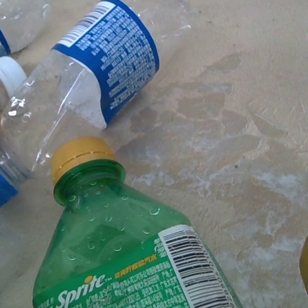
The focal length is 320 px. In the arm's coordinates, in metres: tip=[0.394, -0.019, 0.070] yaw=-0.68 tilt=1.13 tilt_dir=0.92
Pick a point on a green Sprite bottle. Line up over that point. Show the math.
Green Sprite bottle: at (125, 263)
Going straight down, the gripper lands at: (141, 249)
Error right in the picture ≈ -0.005 m
Error up in the picture ≈ -0.004 m
Picture right, in the arm's axes = (cos(yaw), sin(yaw)) = (cos(-0.68), sin(-0.68)) = (0.778, -0.629)
Picture up, in the arm's axes = (-sin(yaw), cos(yaw)) = (0.629, 0.778)
Move = error right × picture right + error up × picture up = -0.005 × (0.778, -0.629) + (-0.004) × (0.629, 0.778) = (-0.006, 0.000) m
New position = tip + move = (0.394, -0.019) + (-0.006, 0.000) = (0.388, -0.019) m
Length of the move = √((-0.006)² + 0.000²) = 0.006 m
Lined up already (within 0.02 m)? 0.006 < 0.02, so yes
